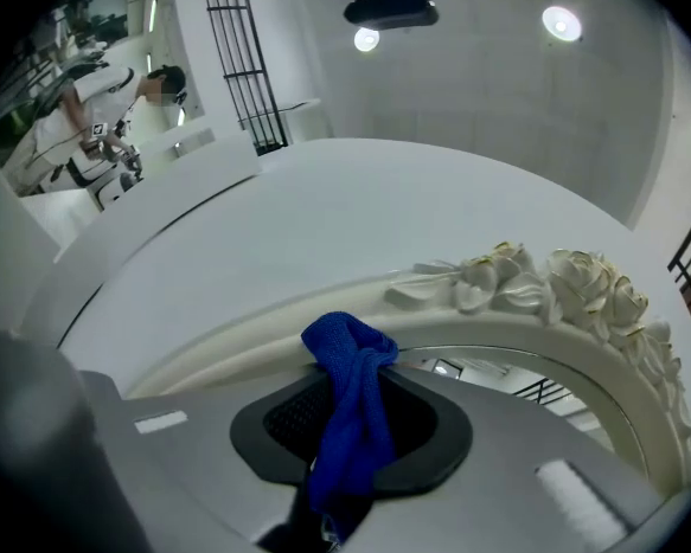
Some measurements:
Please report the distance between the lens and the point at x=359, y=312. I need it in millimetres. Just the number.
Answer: 111
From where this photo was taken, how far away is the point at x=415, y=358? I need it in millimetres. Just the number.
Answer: 127
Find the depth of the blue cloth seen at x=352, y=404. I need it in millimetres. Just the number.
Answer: 82
